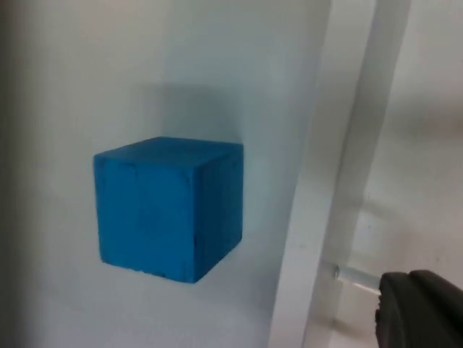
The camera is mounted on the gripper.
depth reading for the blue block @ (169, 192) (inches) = 7.0
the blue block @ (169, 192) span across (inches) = 2.8
